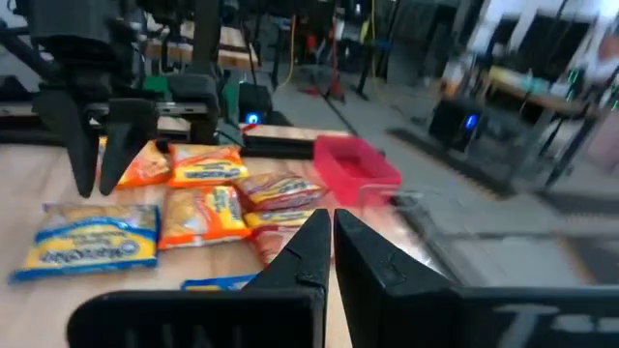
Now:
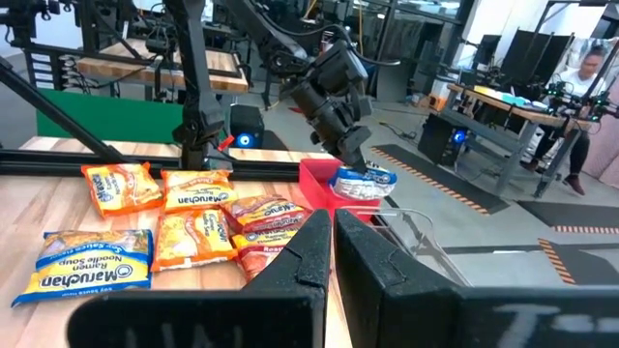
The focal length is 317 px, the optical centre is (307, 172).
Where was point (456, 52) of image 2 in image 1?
[470, 35]
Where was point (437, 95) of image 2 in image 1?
[449, 78]
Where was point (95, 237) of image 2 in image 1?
[98, 211]
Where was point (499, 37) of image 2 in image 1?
[516, 22]
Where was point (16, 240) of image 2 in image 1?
[15, 211]
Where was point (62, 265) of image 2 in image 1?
[63, 240]
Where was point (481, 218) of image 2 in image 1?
[491, 205]
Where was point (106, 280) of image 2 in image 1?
[110, 258]
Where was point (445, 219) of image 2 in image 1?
[454, 206]
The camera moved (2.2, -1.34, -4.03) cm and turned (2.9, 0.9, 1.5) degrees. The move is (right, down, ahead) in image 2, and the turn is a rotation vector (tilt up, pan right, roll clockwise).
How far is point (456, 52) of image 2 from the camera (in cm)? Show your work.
In image 1: (470, 35)
Lens distortion: small
Corrected for the turn = (470, 35) rotated by (-2.9, -0.9, -1.5) degrees = (457, 51)
Shift in x = 457 - 456 = 1 px, too small to triangulate
Depth by eye ~ 489.6 cm
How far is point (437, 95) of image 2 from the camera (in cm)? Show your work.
In image 1: (449, 78)
Lens distortion: small
Corrected for the turn = (449, 78) rotated by (-2.9, -0.9, -1.5) degrees = (439, 92)
Shift in y = 92 - 95 = -3 px, too small to triangulate
Depth by eye ~ 545.7 cm
